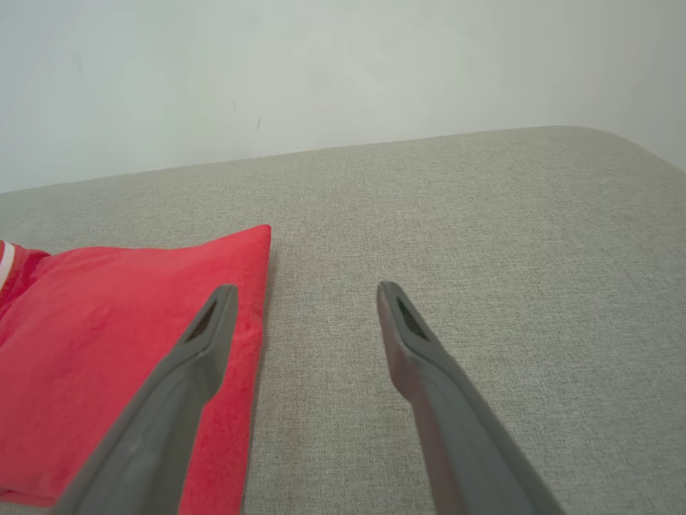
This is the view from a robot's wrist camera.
1. So how far away from us is the spot at pixel (599, 120) in this picture, in centimetres? No need to be exact.
The spot at pixel (599, 120) appears at a camera distance of 59 cm.
2. Assess if the spot at pixel (588, 425) is at a larger distance from the camera than the spot at pixel (274, 50). Return a boolean.
false
3. Depth of the spot at pixel (492, 476) from the viewer, in centimetres? No need to be exact.
The spot at pixel (492, 476) is at a depth of 6 cm.
